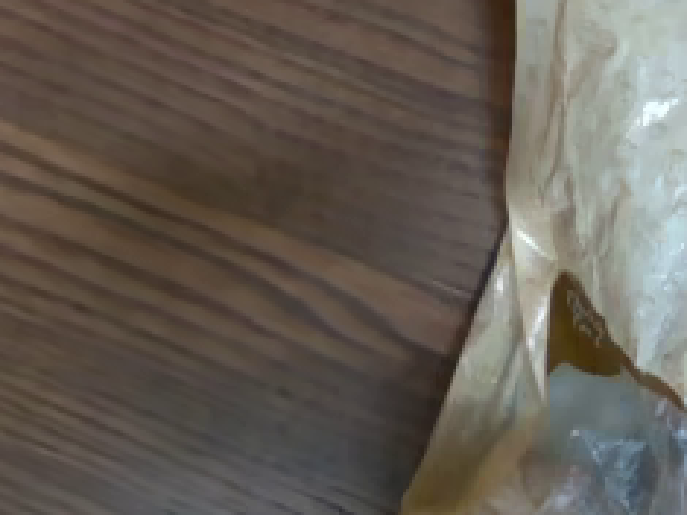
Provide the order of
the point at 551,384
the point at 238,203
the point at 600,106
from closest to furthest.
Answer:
the point at 600,106
the point at 551,384
the point at 238,203

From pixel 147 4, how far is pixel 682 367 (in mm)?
133

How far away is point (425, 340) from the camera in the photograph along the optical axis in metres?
0.211

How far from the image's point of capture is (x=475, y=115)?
0.203m

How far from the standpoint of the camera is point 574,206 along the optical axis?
17.2cm

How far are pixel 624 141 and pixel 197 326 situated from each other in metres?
0.105

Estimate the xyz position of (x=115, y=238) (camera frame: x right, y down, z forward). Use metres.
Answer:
(-0.050, -0.004, 0.219)

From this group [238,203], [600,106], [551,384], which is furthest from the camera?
[238,203]

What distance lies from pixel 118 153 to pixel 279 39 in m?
0.043

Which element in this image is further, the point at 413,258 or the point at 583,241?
the point at 413,258

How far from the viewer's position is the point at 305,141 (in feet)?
0.688

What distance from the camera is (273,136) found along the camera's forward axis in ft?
0.690

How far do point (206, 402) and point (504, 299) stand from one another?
0.241 ft

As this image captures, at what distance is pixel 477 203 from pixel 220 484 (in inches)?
3.51

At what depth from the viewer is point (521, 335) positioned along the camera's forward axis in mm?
197

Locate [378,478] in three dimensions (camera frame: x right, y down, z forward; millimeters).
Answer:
(8, 51, 218)

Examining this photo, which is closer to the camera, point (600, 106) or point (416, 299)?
point (600, 106)

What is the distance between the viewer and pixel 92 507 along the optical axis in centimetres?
23.0

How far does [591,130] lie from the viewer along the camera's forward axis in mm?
165

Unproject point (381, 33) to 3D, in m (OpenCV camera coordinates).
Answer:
(0.008, -0.046, 0.204)

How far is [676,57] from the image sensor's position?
15.9cm

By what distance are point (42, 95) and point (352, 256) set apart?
76 mm

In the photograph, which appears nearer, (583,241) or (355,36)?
(583,241)
